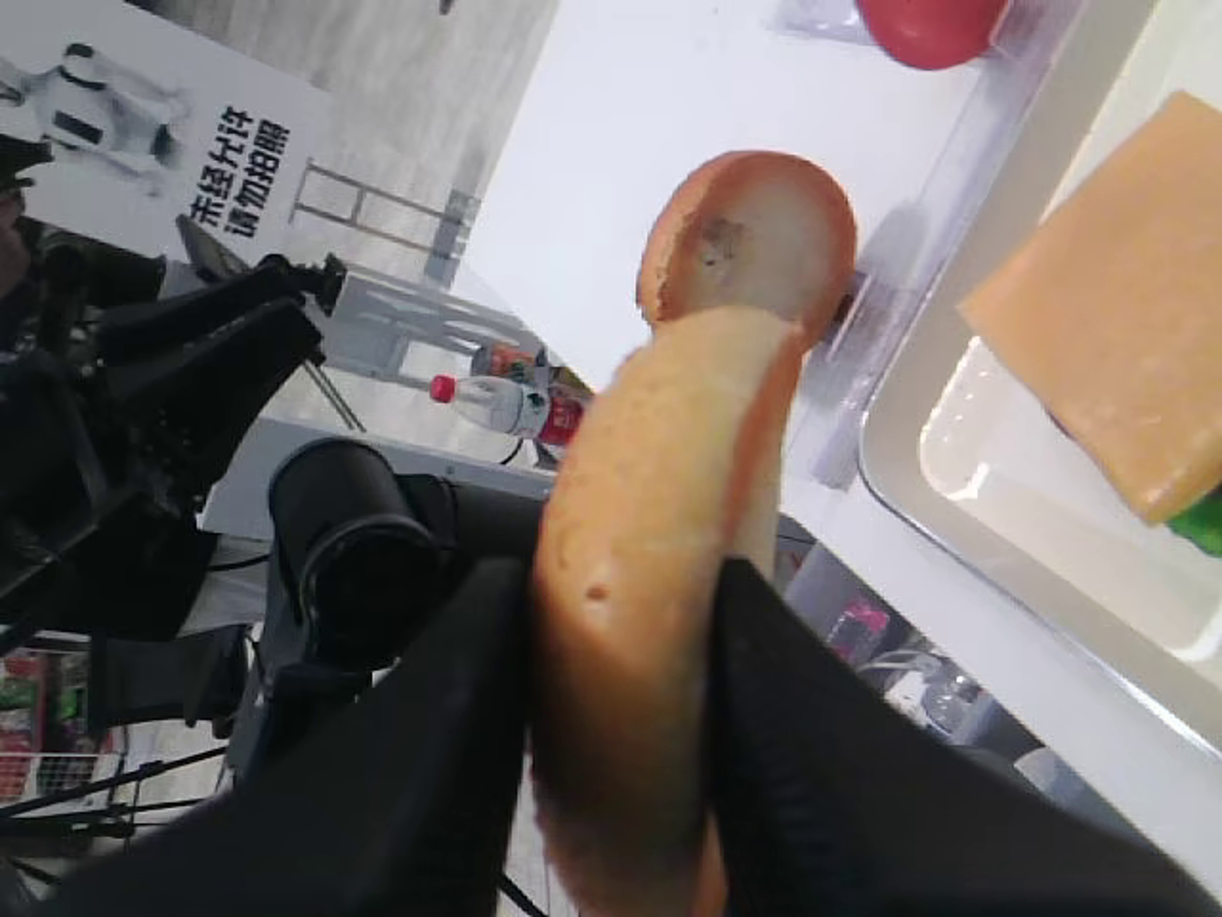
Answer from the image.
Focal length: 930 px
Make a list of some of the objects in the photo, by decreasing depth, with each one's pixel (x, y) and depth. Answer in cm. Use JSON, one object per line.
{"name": "white sign", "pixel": [147, 121], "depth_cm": 278.3}
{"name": "plastic bottle with red cap", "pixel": [505, 405], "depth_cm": 127.8}
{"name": "round bread slice", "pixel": [764, 230], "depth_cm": 37.3}
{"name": "white tray", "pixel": [953, 444], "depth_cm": 35.3}
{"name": "orange cheese slice", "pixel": [1110, 314], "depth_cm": 25.7}
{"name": "round bread slice", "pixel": [659, 478], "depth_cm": 10.5}

